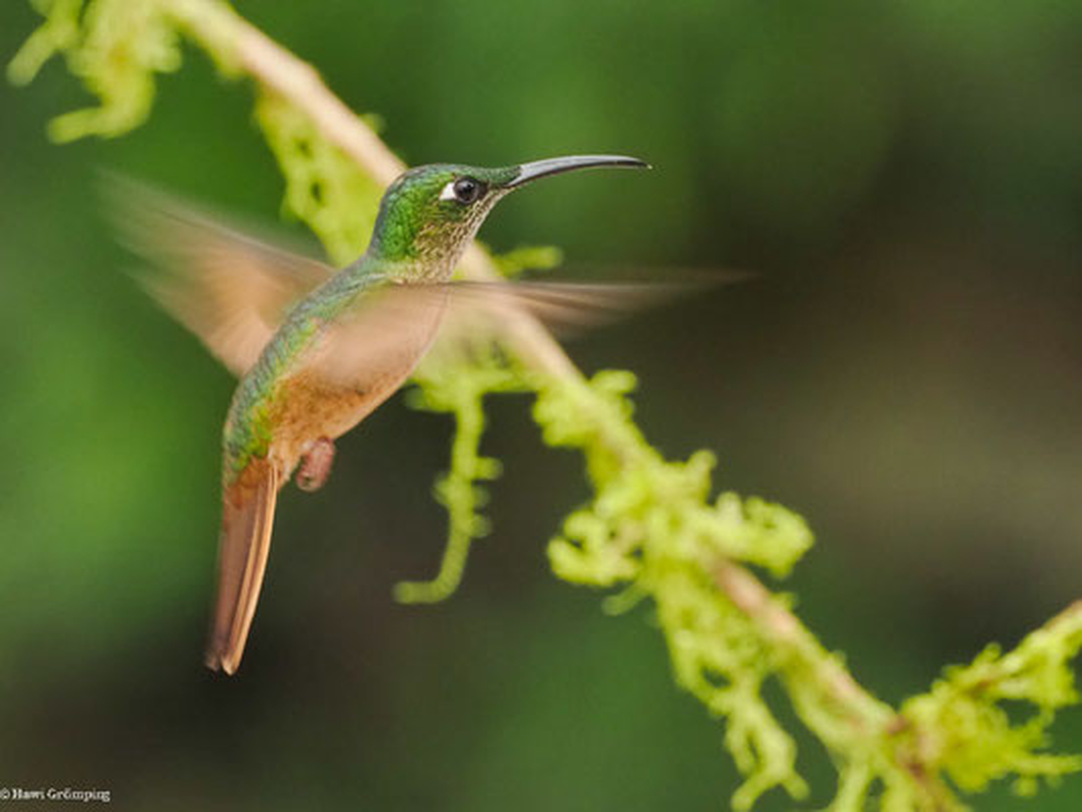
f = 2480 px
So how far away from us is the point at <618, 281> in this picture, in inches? 14.6in.
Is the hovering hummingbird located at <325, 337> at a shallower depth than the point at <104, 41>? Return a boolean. True
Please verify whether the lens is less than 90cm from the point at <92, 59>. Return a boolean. True
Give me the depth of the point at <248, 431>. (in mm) 460mm.
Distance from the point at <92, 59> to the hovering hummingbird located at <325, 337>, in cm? 12.9cm.
